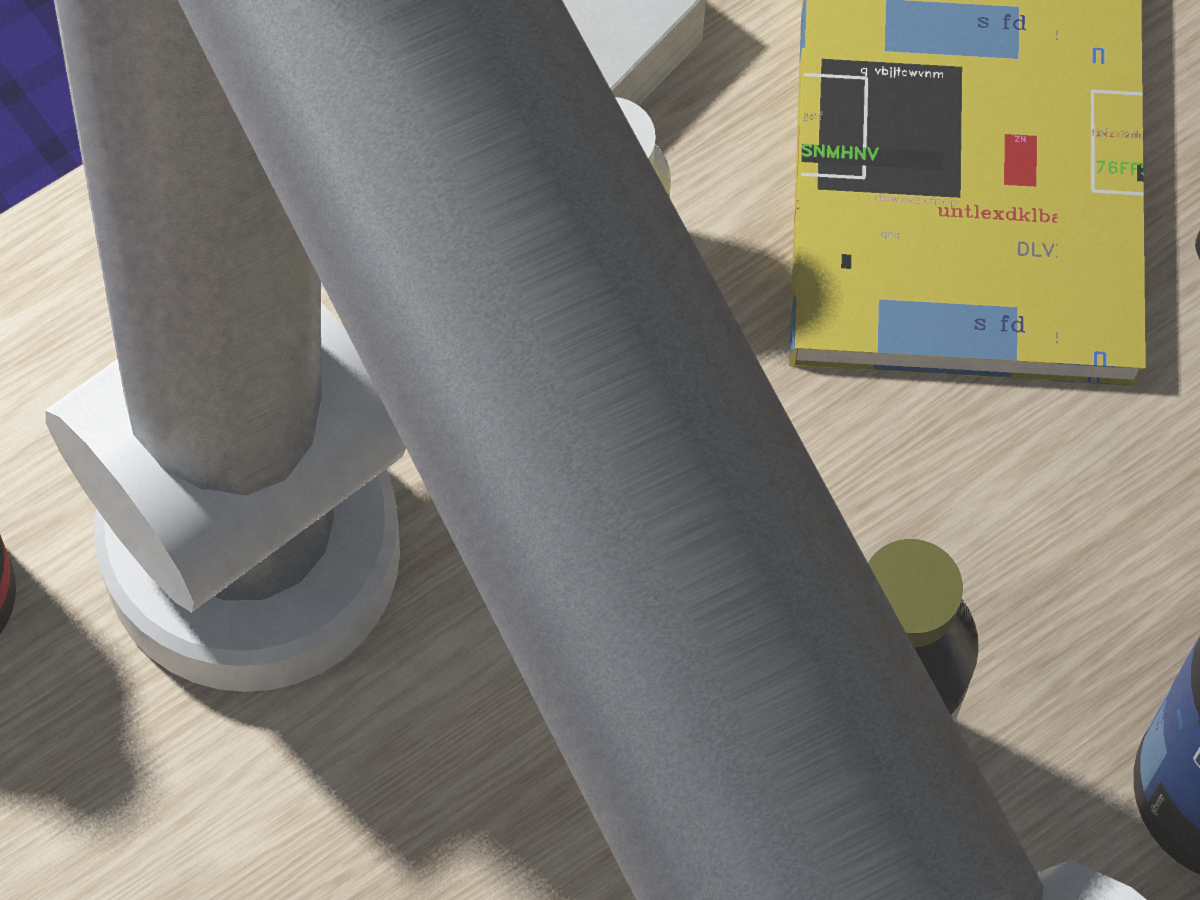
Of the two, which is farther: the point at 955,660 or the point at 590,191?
the point at 955,660

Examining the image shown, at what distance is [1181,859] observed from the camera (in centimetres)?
110.9

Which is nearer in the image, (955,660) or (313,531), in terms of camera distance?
(955,660)

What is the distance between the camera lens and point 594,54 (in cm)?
119.1

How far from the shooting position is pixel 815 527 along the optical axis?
532 millimetres

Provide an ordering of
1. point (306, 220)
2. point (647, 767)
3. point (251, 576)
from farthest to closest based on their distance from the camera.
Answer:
point (251, 576) > point (306, 220) > point (647, 767)

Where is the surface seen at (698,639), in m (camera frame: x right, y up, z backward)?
(0.016, -0.030, -0.518)

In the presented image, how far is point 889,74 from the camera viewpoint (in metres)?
1.212

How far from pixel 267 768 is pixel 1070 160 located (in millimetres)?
366

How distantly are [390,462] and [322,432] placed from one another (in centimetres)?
4.1

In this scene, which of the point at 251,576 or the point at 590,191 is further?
the point at 251,576

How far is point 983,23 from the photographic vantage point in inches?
48.09

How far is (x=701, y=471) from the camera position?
1.727 feet

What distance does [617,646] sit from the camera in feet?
1.714

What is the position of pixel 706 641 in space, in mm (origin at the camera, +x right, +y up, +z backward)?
(17, -30, -518)

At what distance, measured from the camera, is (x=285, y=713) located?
112.8 centimetres

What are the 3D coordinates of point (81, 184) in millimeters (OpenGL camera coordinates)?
(-191, 98, -1206)

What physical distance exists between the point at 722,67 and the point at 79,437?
332 mm

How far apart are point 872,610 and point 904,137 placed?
0.687m

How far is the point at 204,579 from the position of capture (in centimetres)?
102.4

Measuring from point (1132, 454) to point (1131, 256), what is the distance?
2.86 inches

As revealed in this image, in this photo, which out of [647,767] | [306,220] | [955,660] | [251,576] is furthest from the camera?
[251,576]

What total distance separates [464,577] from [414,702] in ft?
0.161
